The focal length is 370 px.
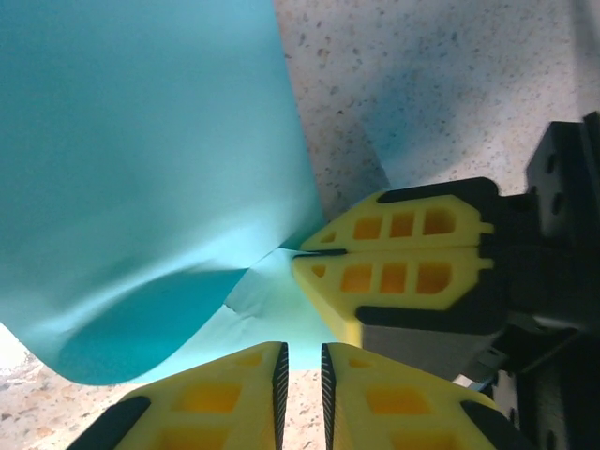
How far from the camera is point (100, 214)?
0.09 m

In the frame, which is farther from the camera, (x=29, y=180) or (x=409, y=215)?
(x=409, y=215)

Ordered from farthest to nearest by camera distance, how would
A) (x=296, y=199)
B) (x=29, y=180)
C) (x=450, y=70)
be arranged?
(x=450, y=70) → (x=296, y=199) → (x=29, y=180)

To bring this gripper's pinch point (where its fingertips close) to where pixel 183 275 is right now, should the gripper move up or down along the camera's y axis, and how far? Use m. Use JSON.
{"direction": "up", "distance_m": 0.018}

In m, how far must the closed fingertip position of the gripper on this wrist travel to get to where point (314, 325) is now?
0.05

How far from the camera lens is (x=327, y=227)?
134mm

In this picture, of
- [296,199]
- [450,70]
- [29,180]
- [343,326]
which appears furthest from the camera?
[450,70]

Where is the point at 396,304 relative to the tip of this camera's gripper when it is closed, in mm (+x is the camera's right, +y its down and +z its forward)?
(26, -12, 9)

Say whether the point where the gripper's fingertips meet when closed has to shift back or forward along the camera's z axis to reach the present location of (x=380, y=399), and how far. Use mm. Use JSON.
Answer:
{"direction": "back", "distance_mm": 25}

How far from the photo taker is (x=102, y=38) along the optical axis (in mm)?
80

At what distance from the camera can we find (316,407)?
18.8 cm

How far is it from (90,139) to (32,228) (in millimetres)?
25

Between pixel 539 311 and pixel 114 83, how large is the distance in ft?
0.37

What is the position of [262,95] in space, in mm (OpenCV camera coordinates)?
(-11, -38, 108)

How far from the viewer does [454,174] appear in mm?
189

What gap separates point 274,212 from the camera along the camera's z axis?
0.415ft

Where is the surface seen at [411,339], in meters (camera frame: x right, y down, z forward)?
(0.030, 0.031, 0.099)

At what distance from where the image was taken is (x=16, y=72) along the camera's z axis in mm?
74

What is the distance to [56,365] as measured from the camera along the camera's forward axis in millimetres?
97

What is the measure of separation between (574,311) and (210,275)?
3.92 inches

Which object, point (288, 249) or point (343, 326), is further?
point (288, 249)

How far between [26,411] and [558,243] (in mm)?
153

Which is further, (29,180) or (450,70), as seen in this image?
(450,70)

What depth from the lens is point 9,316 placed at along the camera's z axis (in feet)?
0.29

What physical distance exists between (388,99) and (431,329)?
0.293ft

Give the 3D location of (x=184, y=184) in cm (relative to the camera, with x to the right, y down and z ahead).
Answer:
(-3.3, -1.1, 10.3)
